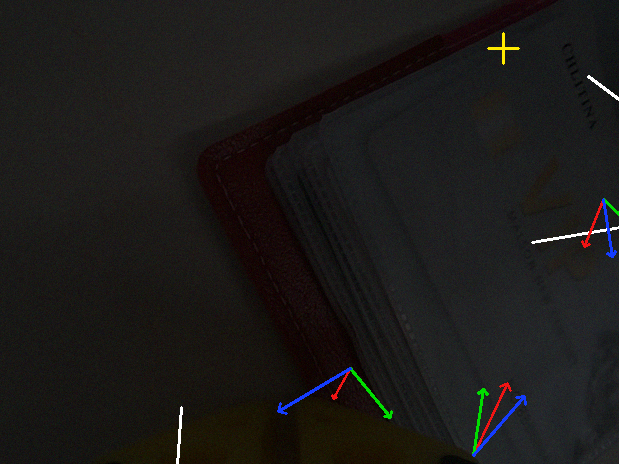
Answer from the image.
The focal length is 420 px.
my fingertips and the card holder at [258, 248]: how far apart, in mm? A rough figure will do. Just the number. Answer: 41
